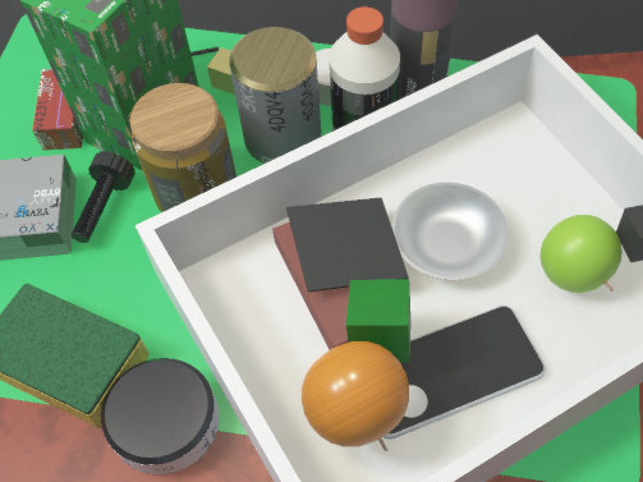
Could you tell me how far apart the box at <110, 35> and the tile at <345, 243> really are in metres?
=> around 0.247 metres
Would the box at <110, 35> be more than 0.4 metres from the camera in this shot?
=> yep
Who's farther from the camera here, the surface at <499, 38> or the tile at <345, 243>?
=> the surface at <499, 38>
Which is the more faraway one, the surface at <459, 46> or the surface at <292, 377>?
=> the surface at <459, 46>
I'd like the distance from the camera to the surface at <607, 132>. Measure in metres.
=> around 0.698 metres
